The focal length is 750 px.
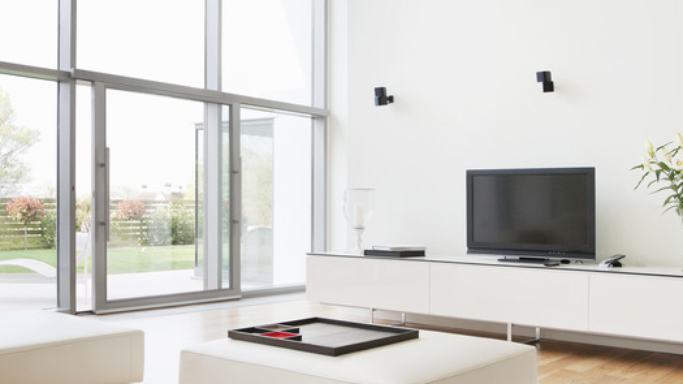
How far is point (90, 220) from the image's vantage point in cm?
554

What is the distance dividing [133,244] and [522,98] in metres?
3.15

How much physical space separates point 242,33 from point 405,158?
84.5 inches

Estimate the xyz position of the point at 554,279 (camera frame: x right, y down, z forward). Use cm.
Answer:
(124, 51, 436)

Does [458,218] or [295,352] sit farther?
[458,218]

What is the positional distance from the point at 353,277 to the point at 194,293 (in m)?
1.66

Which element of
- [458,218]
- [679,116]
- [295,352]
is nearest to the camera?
[295,352]

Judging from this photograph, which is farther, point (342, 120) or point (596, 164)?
point (342, 120)

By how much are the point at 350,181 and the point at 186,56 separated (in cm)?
179

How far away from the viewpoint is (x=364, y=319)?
558cm

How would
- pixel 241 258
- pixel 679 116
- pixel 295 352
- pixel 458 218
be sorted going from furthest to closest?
pixel 241 258 → pixel 458 218 → pixel 679 116 → pixel 295 352

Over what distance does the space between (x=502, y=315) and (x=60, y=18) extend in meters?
3.77

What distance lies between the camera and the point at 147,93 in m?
6.04

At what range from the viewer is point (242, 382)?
2520 mm

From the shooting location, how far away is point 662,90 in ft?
15.1

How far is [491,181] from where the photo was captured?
199 inches

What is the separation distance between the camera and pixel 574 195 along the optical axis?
15.3 feet

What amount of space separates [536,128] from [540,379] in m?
2.02

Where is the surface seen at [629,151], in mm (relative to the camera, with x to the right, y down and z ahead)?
(1788, -250, 4705)

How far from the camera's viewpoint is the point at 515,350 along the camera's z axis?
9.07 feet

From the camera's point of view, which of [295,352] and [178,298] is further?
[178,298]

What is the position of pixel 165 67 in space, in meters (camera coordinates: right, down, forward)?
(-1.46, -1.04, 6.21)

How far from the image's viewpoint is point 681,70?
178 inches
